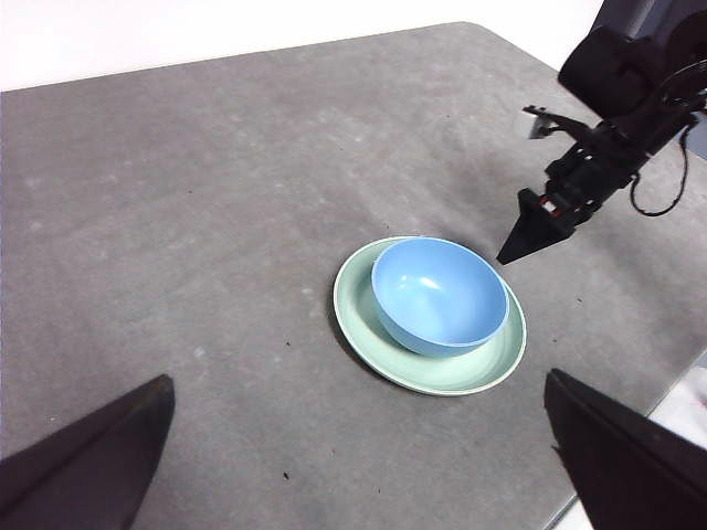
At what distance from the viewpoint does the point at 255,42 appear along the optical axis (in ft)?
2.79

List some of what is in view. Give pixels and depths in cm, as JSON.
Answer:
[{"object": "bowl", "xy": [438, 292], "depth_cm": 53.9}]

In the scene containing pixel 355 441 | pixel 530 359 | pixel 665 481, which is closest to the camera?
pixel 665 481

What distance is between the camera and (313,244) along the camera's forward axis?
573 millimetres

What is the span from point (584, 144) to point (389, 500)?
361mm

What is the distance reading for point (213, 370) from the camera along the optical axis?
44.3 cm

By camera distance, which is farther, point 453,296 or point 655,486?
point 453,296

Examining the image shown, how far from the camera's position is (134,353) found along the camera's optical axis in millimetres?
441

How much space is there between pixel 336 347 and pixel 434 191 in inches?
11.62

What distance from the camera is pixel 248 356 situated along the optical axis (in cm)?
45.9

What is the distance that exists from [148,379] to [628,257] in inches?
23.14

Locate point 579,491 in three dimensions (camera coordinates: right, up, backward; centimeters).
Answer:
(4.6, -4.8, -10.6)

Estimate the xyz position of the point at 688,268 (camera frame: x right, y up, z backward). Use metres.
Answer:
(0.432, -0.004, -0.667)

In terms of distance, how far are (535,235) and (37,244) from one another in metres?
0.51

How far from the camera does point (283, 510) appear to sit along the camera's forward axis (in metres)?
0.38

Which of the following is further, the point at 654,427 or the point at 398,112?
the point at 398,112

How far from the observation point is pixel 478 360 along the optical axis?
1.639ft

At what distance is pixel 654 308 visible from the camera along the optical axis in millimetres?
602
